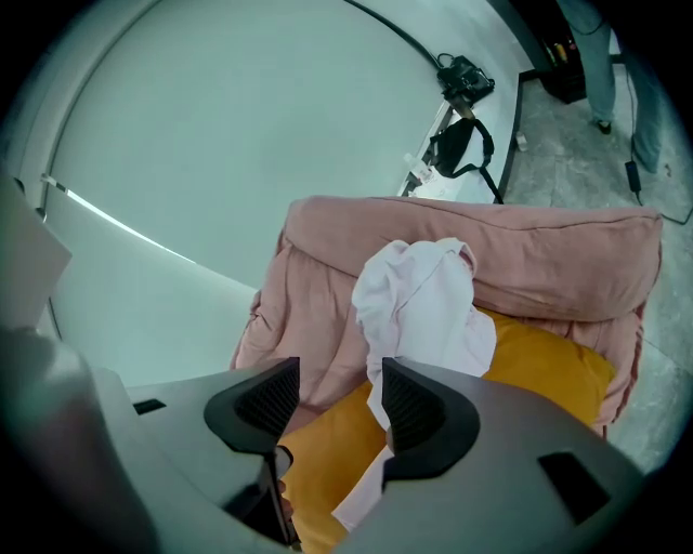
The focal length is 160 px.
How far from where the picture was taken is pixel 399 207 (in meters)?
0.284

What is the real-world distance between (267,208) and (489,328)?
26.53 inches

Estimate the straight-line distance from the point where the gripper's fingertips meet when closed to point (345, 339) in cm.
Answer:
29.0

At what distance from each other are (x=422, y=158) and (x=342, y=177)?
1.495 ft

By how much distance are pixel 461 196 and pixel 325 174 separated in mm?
547

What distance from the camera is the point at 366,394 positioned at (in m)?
0.238

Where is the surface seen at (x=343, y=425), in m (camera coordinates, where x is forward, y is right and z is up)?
(0.200, -0.002, -0.233)

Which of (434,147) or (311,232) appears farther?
(434,147)

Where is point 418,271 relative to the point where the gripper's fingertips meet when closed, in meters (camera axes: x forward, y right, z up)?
(0.056, 0.084, 0.058)

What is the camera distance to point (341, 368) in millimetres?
361

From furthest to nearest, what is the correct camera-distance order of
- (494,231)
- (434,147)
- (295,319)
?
1. (434,147)
2. (295,319)
3. (494,231)

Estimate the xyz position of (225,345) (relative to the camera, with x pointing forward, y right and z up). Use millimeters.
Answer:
(687, -606, -359)

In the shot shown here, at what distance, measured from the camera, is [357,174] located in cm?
59.3

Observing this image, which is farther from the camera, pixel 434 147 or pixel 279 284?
pixel 434 147

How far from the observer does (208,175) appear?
16.36 inches

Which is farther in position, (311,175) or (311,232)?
(311,175)

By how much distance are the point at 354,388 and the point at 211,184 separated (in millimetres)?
766

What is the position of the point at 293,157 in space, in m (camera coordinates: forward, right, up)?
(0.498, -0.182, 0.424)

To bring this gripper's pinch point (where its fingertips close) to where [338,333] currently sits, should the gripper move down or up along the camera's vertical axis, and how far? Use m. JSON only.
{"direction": "down", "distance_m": 0.086}

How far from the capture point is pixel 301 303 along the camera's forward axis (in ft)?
1.200

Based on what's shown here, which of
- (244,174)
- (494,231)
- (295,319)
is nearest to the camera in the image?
(494,231)

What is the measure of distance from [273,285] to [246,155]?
47.7 cm

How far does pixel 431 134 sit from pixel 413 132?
115 millimetres

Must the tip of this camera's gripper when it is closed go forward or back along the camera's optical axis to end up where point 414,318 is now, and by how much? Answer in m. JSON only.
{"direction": "forward", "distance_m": 0.054}

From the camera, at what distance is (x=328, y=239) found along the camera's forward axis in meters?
0.360

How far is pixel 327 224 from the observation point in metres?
0.350

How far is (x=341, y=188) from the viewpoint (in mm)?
592
